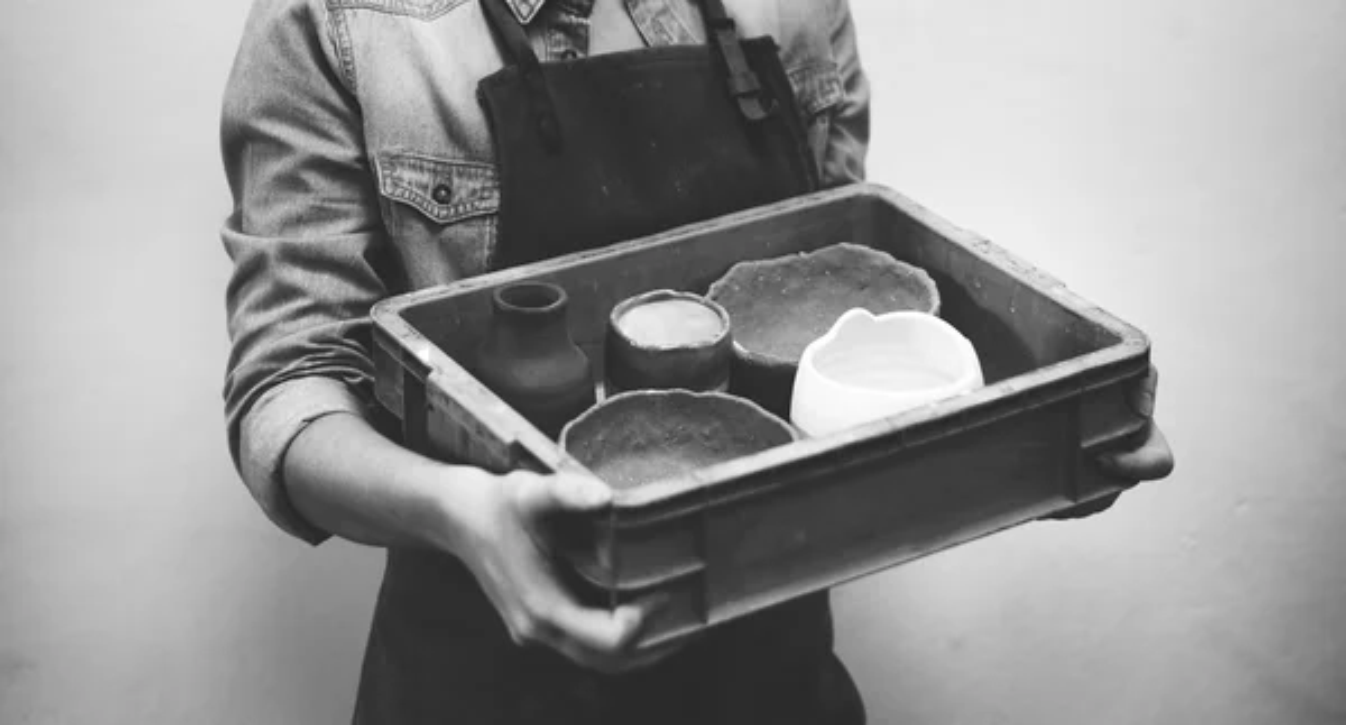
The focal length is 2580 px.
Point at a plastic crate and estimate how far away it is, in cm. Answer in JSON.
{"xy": [797, 481], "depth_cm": 150.1}
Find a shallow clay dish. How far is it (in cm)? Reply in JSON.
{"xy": [669, 434], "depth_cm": 165.5}
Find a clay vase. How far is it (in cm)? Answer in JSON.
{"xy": [535, 358], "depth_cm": 161.4}
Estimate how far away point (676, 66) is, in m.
1.777
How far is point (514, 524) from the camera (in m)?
1.474
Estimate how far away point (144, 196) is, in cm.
220.4
